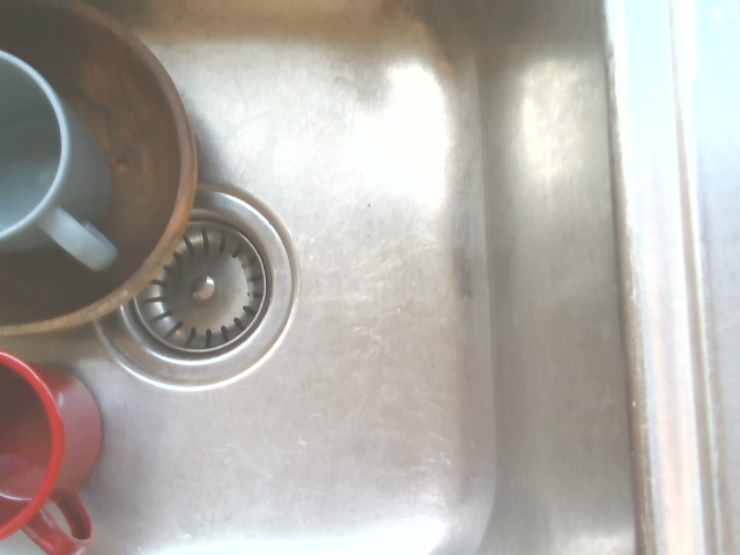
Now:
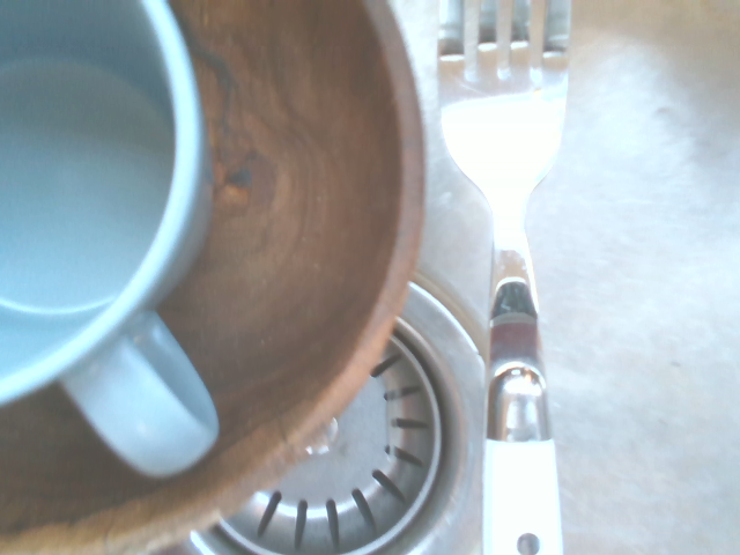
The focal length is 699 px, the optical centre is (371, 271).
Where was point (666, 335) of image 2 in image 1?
[349, 188]
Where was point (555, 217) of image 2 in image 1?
[282, 143]
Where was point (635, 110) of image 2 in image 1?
[306, 81]
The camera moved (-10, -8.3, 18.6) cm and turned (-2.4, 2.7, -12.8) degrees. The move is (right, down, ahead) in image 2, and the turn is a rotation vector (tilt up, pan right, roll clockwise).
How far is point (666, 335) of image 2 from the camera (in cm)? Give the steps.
Match in image 1: (349, 188)
Lens distortion: small
Without the rotation = (349, 188) rotated by (2.4, -2.7, 12.8) degrees = (338, 152)
Disparity in x = 338 - 666 = -328 px
Pixels from centre = 338 - 371 = -33 px
Depth = (focal length · move right - pixels from centre · move ahead) / disparity = (699 · (-10) - (-33) · 18.6) / (-328) = (-6990 - (-613.8)) / (-328) = -6376.2 / (-328) = 19.4 cm
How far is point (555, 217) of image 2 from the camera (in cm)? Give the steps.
Match in image 1: (282, 143)
Lens distortion: small
Without the rotation = (282, 143) rotated by (2.4, -2.7, 12.8) degrees = (282, 91)
Disparity in x = 282 - 555 = -273 px
Pixels from centre = 282 - 371 = -89 px
Depth = (focal length · move right - pixels from centre · move ahead) / disparity = (699 · (-10) - (-89) · 18.6) / (-273) = (-6990 - (-1655.4)) / (-273) = -5334.6 / (-273) = 19.5 cm
